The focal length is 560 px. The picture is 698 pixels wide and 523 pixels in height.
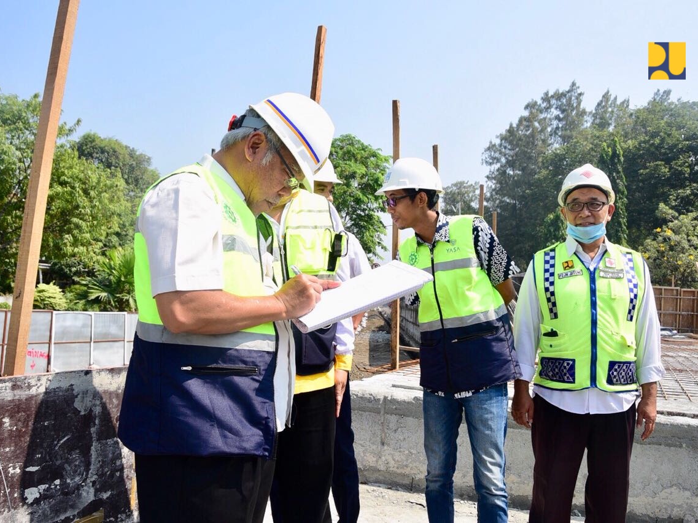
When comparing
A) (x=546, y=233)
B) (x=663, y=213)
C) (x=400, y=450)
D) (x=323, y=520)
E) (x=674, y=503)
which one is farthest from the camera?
(x=546, y=233)

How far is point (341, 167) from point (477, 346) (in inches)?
910

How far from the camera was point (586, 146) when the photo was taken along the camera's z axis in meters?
56.8

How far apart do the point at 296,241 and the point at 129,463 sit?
68.6 inches

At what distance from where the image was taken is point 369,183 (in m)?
26.1

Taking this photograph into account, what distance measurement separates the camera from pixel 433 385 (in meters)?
2.96

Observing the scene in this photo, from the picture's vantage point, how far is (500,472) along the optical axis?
9.23ft

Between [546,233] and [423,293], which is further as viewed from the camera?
[546,233]

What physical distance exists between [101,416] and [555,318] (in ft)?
8.08

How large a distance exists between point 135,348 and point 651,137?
55193 millimetres

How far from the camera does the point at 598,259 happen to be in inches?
113

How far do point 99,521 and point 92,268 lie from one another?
107 feet

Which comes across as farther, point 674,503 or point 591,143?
point 591,143

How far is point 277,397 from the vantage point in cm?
156

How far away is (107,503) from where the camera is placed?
307cm

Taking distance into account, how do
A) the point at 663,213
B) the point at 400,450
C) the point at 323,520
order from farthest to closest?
1. the point at 663,213
2. the point at 400,450
3. the point at 323,520

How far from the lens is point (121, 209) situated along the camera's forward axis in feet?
106

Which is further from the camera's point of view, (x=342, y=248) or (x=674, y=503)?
(x=674, y=503)

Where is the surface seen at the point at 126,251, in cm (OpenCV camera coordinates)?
(-854, -38, 2155)

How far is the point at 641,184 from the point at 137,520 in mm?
51021

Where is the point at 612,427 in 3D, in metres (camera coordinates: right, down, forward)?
(1.27, 0.80, 2.67)

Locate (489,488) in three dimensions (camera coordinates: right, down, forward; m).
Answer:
(0.71, 1.14, 2.78)

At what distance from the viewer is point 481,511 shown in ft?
9.17
